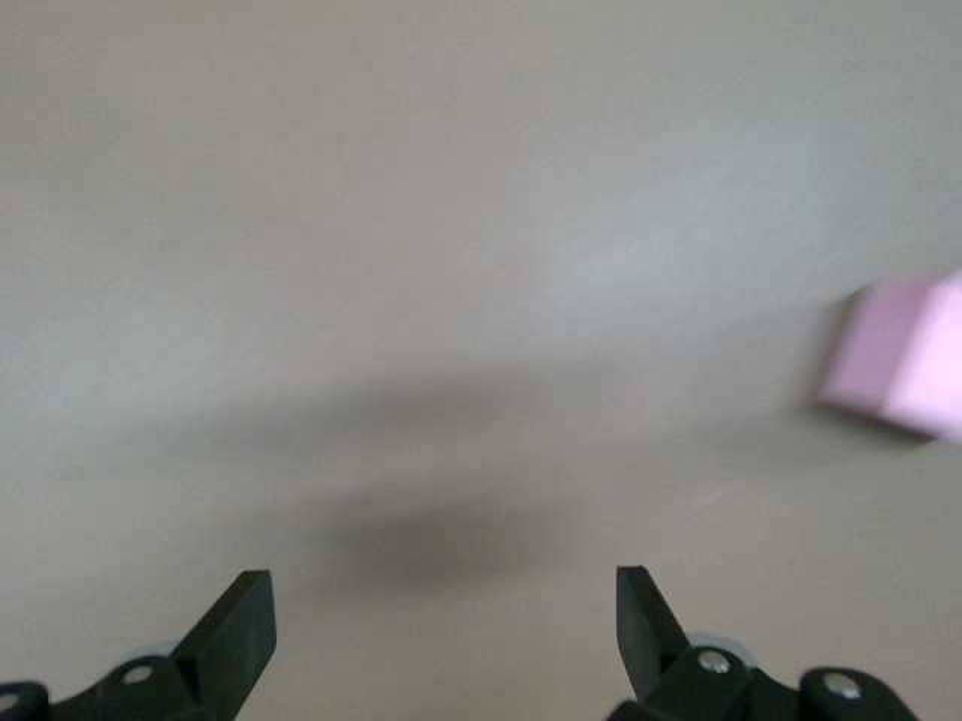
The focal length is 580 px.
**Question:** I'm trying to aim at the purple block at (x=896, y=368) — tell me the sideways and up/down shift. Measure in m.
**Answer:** Right: 0.190 metres, up: 0.047 metres.

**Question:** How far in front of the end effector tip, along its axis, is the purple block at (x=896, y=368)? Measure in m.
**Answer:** 0.090 metres.

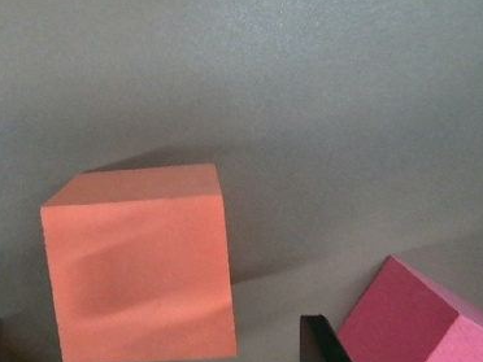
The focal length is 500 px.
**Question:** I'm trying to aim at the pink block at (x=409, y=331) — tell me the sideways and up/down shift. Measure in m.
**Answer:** Right: 0.098 metres, down: 0.019 metres.

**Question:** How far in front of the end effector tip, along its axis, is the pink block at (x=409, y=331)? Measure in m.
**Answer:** 0.028 metres.

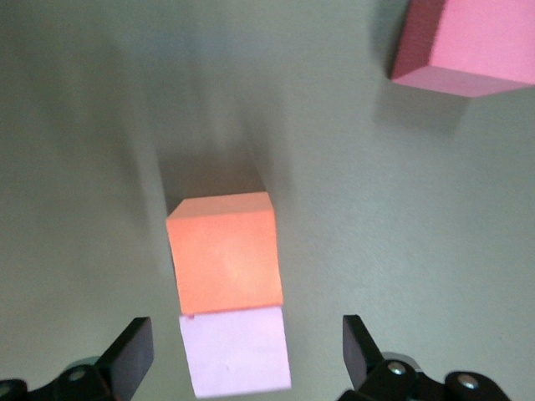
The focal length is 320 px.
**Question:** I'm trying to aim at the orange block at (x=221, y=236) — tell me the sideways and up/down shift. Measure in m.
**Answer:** Left: 0.016 metres, up: 0.038 metres.

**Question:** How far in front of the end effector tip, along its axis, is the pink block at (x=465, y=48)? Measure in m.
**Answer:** 0.015 metres.

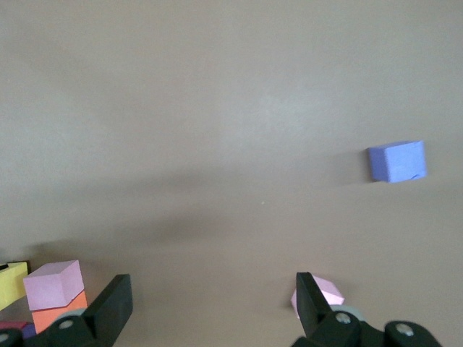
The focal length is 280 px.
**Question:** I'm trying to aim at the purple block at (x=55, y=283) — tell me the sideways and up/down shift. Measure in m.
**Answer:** Left: 0.290 metres, down: 0.162 metres.

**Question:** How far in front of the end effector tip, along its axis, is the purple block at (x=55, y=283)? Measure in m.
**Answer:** 0.296 metres.

